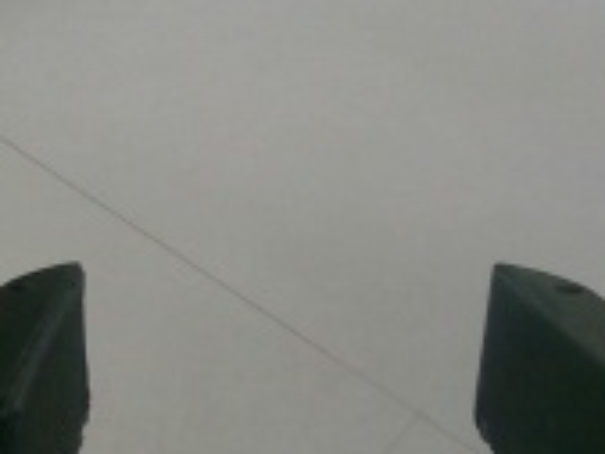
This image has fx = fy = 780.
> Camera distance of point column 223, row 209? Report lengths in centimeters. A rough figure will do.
22
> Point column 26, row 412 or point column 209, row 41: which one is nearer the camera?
point column 26, row 412
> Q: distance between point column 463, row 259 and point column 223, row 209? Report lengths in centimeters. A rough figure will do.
7
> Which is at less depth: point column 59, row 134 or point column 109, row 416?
point column 109, row 416
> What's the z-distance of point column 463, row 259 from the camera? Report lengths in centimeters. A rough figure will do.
21
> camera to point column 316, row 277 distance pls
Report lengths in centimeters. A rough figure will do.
21
